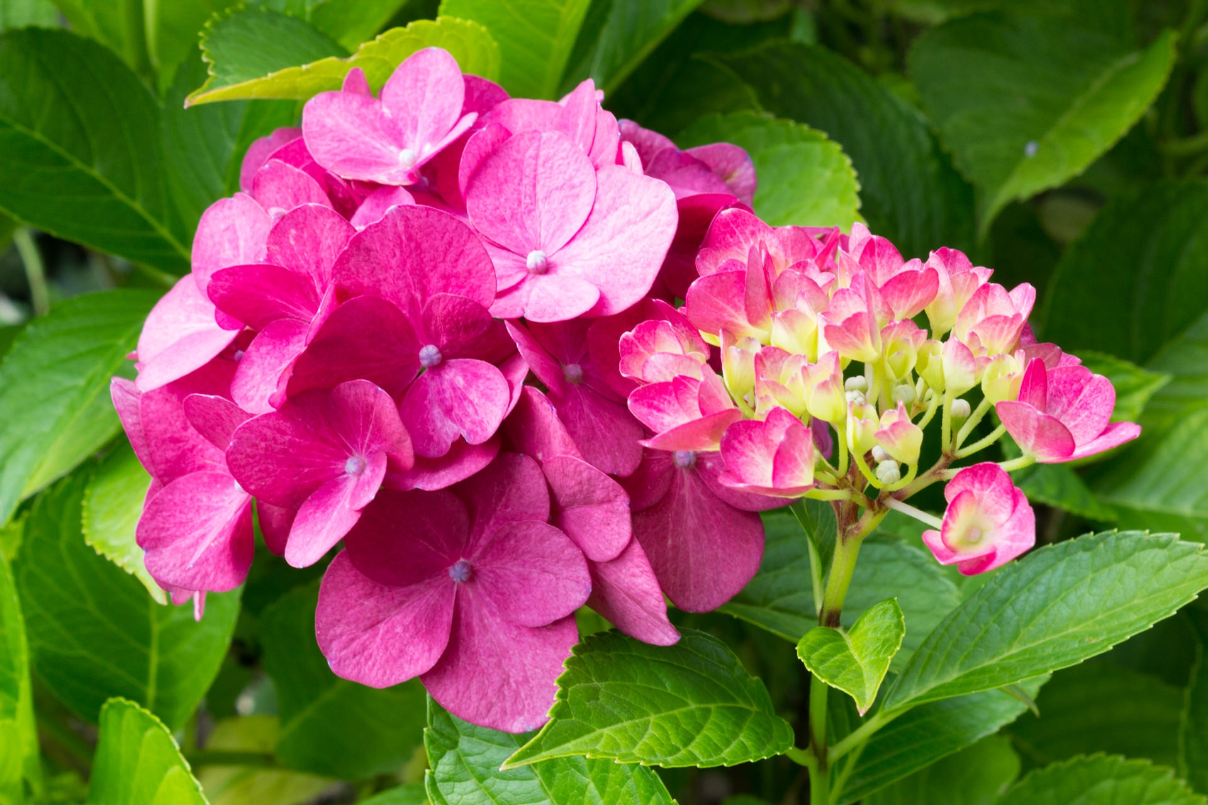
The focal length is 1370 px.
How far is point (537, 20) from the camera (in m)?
0.307
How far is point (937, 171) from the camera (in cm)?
37.3
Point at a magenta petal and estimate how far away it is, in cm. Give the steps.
Location: (500, 669)
Edge pixels: (424, 682), (569, 655)
Size in the image = √((569 − 424)² + (682 − 655)²) = 147 px
Physical size ≈ 2.4 cm
Distance = focal length × physical size / size in the image = 1370 × 2.4 / 147 = 22.4 cm
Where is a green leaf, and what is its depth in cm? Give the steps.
Location: (365, 58)
Edge pixels: (186, 99), (491, 39)
Size in the image = √((491 − 186)² + (99 − 39)²) = 311 px
Physical size ≈ 6.3 cm
Distance = focal length × physical size / size in the image = 1370 × 6.3 / 311 = 27.8 cm
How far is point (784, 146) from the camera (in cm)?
31.8
